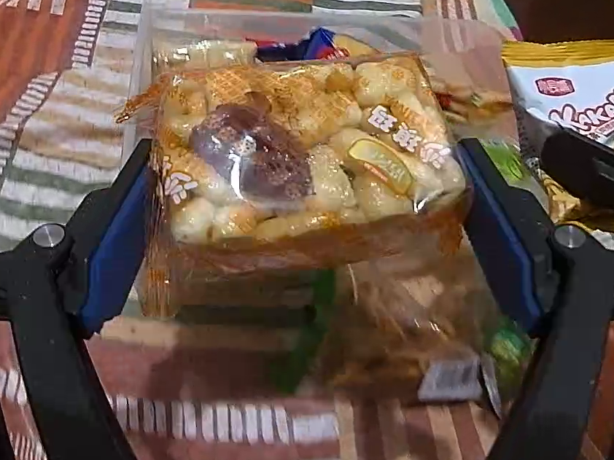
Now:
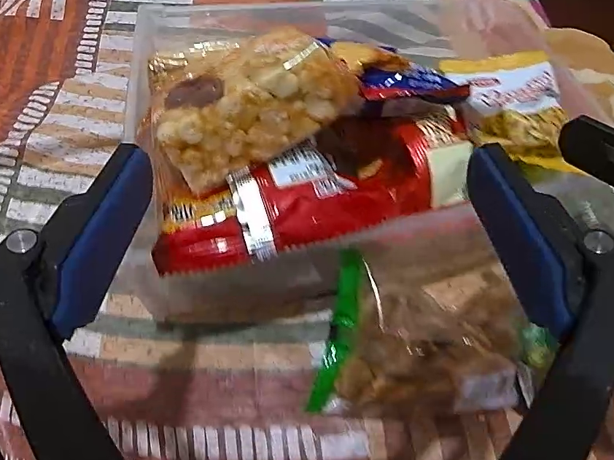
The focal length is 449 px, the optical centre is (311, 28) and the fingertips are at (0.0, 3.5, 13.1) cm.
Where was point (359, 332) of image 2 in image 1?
[334, 318]
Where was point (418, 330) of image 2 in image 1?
[389, 317]
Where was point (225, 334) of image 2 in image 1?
[205, 315]
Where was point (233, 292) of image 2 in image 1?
[218, 278]
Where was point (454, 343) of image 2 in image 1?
[422, 330]
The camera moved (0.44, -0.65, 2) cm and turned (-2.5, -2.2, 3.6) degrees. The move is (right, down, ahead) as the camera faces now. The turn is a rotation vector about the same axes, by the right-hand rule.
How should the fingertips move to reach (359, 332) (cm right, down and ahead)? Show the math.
Match in image 1: (334, 318)
Lens distortion: too large to triangulate
Depth ≈ 15.3 cm
Right of the camera ≈ 2.0 cm
Down from the camera ≈ 12.5 cm
From the fingertips = (right, down, depth) - fingertips = (2.0, 12.5, 15.3) - (0.0, 3.5, 13.1) = (2.0, 9.0, 2.2) cm
Would closing now pinch that exact spot? no
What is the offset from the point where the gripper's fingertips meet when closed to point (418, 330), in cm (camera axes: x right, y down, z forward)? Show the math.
Match in image 1: (389, 317)
Lens distortion: too large to triangulate
Depth ≈ 14.5 cm
Right of the camera ≈ 4.2 cm
Down from the camera ≈ 12.0 cm
From the fingertips = (right, down, depth) - fingertips = (4.2, 12.0, 14.5) - (0.0, 3.5, 13.1) = (4.2, 8.5, 1.4) cm
Would closing now pinch that exact spot? no
